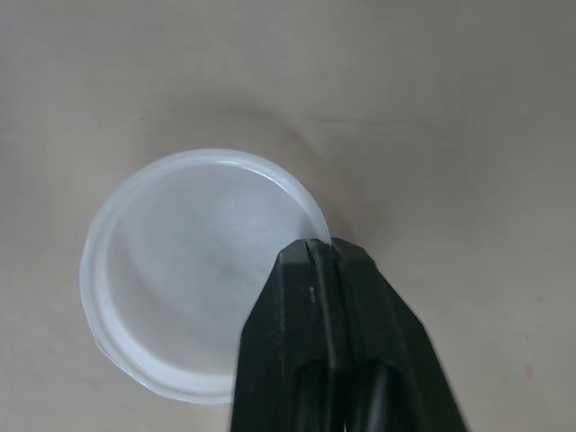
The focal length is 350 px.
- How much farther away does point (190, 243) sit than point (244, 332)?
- 4.1cm
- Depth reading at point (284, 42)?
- 10.3cm
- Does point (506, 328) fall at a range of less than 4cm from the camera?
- Nope
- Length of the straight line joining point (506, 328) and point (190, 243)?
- 9.4cm
